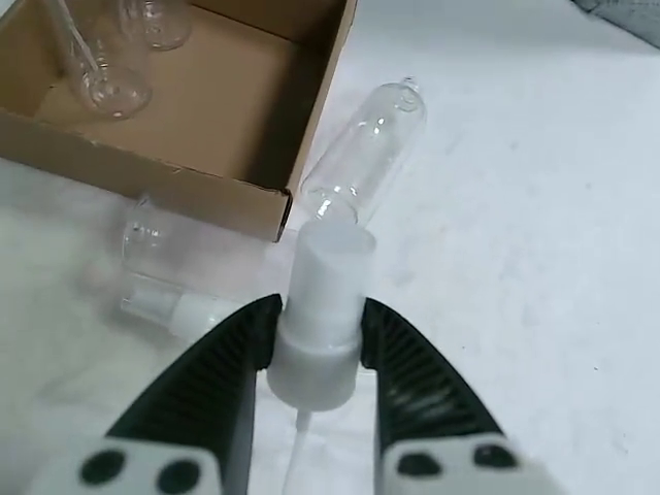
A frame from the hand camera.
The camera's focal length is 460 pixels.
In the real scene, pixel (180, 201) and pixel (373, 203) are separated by 109 mm, point to point.
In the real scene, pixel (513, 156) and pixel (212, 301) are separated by 221 mm, point to point.
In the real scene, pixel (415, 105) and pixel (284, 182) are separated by 108 mm, point to point.
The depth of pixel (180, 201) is 235 mm.
